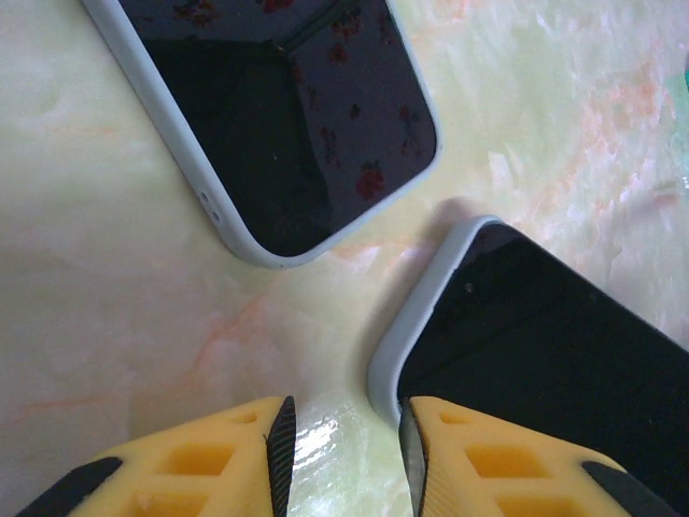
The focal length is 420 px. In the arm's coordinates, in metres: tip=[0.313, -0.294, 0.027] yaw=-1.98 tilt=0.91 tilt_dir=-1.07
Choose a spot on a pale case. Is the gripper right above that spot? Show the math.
Pale case: pixel (292, 119)
Spot straight below the gripper: (316, 383)
Gap right in the image ≈ -0.017 m
Gap up in the image ≈ 0.060 m
Image right, in the arm's axes = (cos(yaw), sin(yaw)) = (cos(-1.98), sin(-1.98)) = (-0.398, -0.917)
Image up, in the arm's axes = (-sin(yaw), cos(yaw)) = (0.917, -0.398)
Move = gap right · image right + gap up · image up = -0.017 · (-0.398, -0.917) + 0.060 · (0.917, -0.398) = (0.062, -0.008) m
Target = tip + move = (0.313, -0.294) + (0.062, -0.008) = (0.375, -0.302) m
Length of the move = √(0.062² + (-0.008)²) = 0.063 m
Lined up (within 0.02 m)? 0.063 ≥ 0.02, so no
